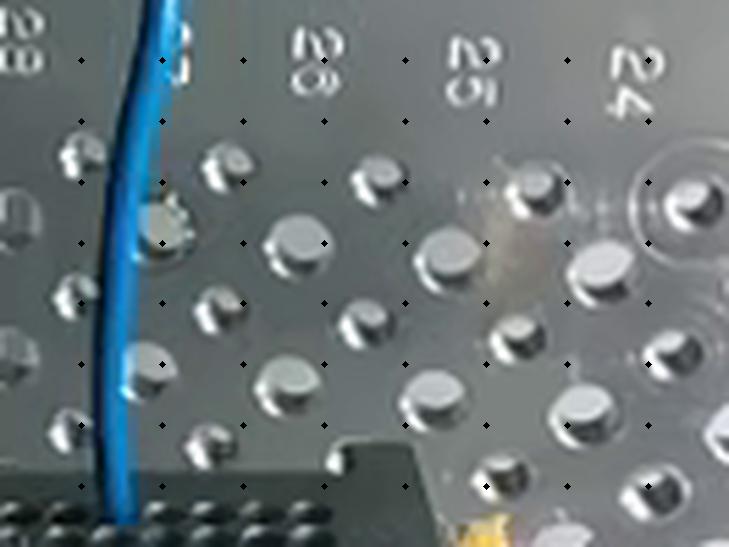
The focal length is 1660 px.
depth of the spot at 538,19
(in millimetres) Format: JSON {"result_mm": 217}
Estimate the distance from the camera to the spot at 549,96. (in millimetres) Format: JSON {"result_mm": 220}
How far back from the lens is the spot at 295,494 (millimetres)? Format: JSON {"result_mm": 130}
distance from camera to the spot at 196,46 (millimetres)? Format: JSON {"result_mm": 220}
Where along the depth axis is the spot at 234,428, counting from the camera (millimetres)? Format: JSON {"result_mm": 233}
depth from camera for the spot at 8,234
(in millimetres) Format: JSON {"result_mm": 227}
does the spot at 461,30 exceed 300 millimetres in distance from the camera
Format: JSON {"result": false}
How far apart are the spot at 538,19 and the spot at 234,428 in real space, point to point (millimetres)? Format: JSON {"result_mm": 68}
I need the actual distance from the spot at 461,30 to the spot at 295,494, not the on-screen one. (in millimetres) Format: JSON {"result_mm": 102}
